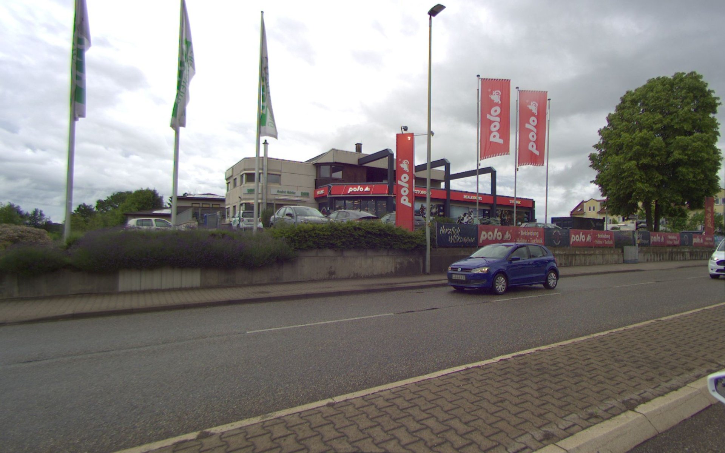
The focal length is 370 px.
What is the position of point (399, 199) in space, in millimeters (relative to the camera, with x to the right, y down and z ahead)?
(1481, -1226, 15947)

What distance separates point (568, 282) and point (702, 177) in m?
36.1

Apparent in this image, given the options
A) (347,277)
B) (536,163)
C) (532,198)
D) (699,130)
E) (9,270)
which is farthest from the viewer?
(532,198)

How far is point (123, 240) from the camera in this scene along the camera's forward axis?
9.83 metres

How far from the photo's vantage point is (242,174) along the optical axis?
36.4m

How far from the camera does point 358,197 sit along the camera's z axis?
35.4m

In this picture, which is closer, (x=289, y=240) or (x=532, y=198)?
(x=289, y=240)

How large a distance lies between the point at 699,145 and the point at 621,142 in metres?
5.97

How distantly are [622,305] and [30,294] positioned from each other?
13429mm

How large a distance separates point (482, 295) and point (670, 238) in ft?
89.6

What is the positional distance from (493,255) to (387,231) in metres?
4.31

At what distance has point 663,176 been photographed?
1471 inches

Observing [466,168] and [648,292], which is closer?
[648,292]

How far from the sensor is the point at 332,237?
13.0 m

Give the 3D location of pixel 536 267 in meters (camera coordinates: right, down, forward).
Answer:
(5.22, 1.12, 11.35)

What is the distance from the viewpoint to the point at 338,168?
42914 mm

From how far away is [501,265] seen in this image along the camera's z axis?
10.8 meters

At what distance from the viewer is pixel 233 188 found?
127ft

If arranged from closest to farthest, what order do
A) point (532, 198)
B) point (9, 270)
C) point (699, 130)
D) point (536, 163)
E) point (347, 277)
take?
point (9, 270) → point (347, 277) → point (536, 163) → point (699, 130) → point (532, 198)

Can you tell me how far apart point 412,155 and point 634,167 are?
3091 cm

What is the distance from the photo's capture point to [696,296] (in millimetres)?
9472

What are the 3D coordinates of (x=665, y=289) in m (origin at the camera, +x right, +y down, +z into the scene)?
(8.76, 1.68, 10.83)
